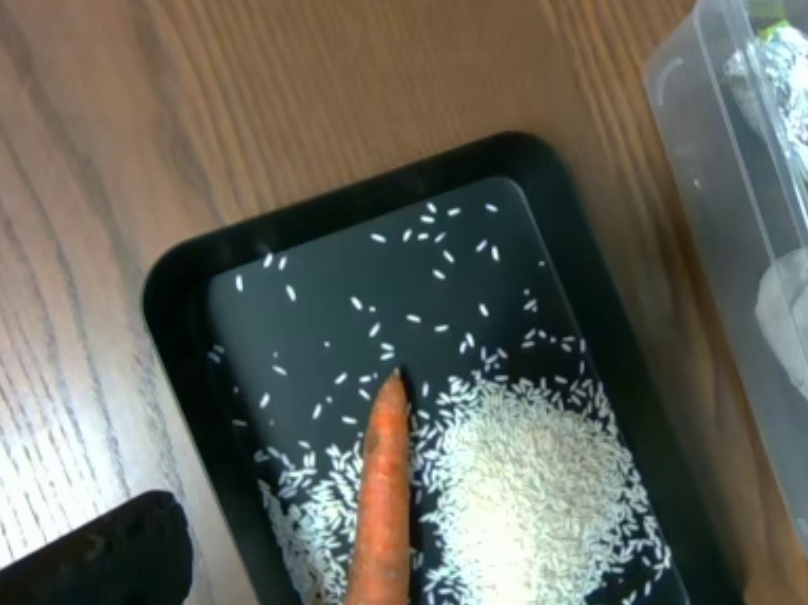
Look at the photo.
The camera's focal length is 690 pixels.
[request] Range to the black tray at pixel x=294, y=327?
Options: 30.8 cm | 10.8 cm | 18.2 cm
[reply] 30.8 cm
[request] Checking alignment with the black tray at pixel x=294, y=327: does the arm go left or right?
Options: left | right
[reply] left
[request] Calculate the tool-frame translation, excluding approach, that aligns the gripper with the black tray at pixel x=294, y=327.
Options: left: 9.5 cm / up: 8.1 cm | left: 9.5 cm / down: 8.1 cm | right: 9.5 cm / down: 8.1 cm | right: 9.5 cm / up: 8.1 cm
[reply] left: 9.5 cm / down: 8.1 cm
